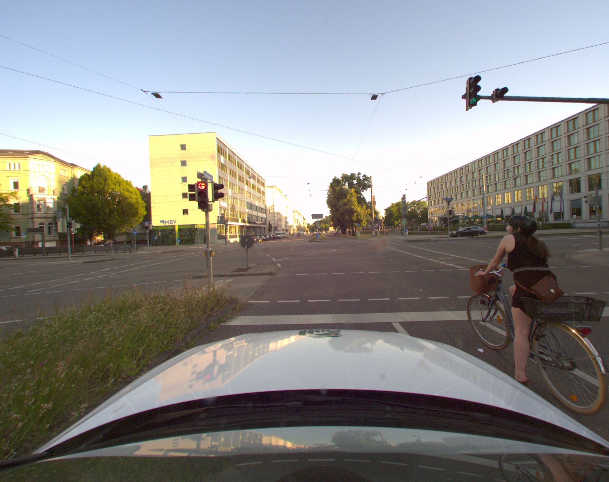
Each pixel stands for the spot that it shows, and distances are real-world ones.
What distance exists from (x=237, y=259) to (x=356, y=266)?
843 cm

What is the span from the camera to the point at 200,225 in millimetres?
52741

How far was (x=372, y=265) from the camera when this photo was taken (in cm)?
1157

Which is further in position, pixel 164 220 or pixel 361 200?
pixel 361 200

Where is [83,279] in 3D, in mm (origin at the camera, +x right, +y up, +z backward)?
(-10239, -1739, -12719)

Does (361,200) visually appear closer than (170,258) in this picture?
No

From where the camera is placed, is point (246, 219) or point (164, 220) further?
point (246, 219)

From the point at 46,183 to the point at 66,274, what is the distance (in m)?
47.6

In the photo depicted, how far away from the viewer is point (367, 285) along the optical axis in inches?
294

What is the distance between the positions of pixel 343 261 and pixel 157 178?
178 ft

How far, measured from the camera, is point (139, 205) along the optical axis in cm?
5313

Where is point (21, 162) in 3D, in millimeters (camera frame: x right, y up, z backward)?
(-47516, 13006, -45735)

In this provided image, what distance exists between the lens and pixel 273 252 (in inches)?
860

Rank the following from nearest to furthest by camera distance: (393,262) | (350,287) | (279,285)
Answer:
(350,287), (279,285), (393,262)

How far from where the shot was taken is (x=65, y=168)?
168 feet

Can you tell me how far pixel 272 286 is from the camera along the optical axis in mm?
7839

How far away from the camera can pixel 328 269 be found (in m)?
11.0

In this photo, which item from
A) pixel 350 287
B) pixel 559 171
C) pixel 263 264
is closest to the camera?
pixel 350 287

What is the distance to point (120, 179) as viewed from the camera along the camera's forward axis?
2100 inches

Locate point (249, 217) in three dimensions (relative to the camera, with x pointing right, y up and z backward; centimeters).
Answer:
(-1613, 703, -7776)

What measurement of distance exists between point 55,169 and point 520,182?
103 meters

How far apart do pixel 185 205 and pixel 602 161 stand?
265 ft

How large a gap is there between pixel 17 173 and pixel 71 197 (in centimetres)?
816
